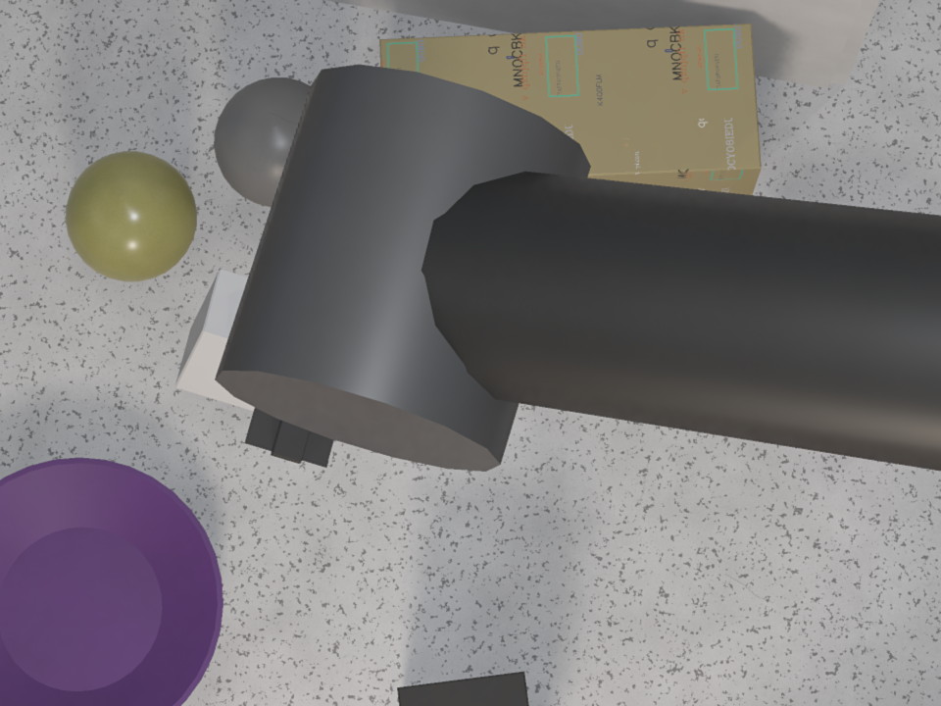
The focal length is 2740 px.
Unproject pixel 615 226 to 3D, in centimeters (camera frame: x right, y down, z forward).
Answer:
(4.9, -4.3, 93.2)

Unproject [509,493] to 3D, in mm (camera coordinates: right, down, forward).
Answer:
(20, 72, 1400)

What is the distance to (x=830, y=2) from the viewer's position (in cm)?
132.4

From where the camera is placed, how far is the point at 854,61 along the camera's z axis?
55.43 inches

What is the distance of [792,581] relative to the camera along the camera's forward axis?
1.389 meters

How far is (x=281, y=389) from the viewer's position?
0.988m

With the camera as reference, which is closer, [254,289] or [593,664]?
[254,289]

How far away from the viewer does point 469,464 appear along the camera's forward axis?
102.2cm

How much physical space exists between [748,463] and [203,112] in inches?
13.36

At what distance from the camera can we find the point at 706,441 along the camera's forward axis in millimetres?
1405

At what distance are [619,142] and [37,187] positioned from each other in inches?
12.44

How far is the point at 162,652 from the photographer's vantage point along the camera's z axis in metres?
1.376

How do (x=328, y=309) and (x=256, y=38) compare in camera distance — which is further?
(x=256, y=38)

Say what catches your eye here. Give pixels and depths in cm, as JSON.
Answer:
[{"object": "ball", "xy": [130, 216], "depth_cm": 136.5}]

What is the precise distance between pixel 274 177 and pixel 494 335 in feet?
1.476

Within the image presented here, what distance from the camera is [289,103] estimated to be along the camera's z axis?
1.379 meters

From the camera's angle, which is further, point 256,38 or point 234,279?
point 256,38

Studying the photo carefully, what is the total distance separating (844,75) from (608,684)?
13.38 inches
